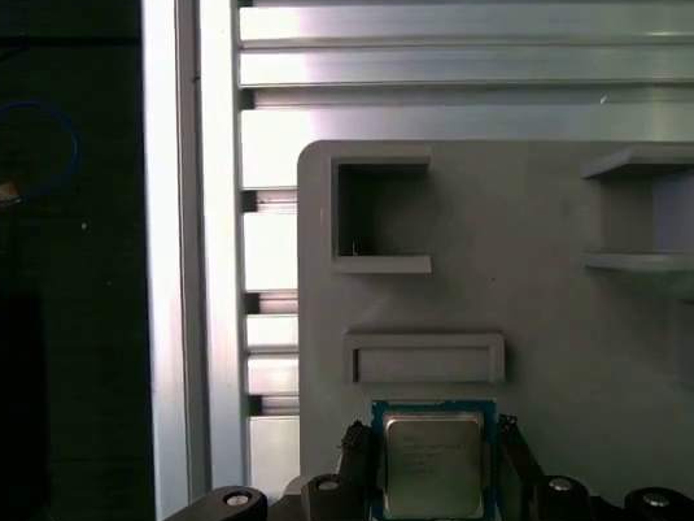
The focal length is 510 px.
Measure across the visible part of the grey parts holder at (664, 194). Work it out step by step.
True span ≈ 3.9 cm
Edges: (657, 146), (657, 270)
Span in pixels = 270 − 146 = 124 px
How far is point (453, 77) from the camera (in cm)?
20.1
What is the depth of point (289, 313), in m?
0.200
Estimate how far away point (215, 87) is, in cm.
19.9
